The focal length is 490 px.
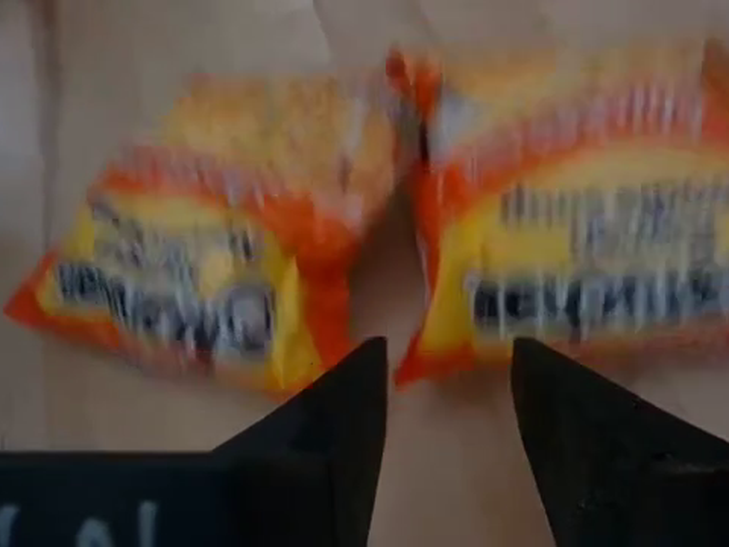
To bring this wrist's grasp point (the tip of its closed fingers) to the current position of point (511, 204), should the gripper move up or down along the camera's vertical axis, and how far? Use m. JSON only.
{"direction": "up", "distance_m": 0.038}

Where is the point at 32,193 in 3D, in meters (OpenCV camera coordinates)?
(-0.141, -0.034, 0.224)

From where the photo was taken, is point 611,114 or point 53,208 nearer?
point 611,114

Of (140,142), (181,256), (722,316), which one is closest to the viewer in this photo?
(722,316)

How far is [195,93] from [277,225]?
2.91 inches

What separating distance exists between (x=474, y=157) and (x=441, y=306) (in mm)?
44

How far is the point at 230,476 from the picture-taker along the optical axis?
1.39 inches

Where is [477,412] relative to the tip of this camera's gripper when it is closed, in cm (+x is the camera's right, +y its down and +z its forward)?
(1.2, 2.1, 3.5)

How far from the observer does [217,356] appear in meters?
0.128

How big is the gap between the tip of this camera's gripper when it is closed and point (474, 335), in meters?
0.013

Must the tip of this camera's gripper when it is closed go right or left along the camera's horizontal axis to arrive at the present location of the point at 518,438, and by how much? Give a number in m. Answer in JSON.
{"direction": "right", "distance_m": 0.023}

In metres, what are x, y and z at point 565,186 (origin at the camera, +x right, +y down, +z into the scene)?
(0.053, -0.023, 0.126)

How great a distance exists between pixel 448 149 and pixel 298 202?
1.78 inches

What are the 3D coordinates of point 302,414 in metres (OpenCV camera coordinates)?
(-0.009, 0.020, 0.071)

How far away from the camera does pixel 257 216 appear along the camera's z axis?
14.3 cm

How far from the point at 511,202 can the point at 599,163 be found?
0.027 metres

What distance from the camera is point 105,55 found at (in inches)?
10.34

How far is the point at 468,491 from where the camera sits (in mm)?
133

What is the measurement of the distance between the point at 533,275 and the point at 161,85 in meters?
0.205

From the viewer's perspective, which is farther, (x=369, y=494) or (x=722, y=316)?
(x=722, y=316)

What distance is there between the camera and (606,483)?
63 millimetres

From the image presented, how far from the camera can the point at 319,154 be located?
0.147 m

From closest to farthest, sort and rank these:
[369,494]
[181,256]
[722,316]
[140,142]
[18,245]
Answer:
[369,494] < [722,316] < [181,256] < [140,142] < [18,245]

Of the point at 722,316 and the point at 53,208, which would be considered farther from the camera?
the point at 53,208

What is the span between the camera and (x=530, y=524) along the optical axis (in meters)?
0.126

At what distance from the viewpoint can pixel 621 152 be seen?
0.126 m

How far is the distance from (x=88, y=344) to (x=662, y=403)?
0.618ft
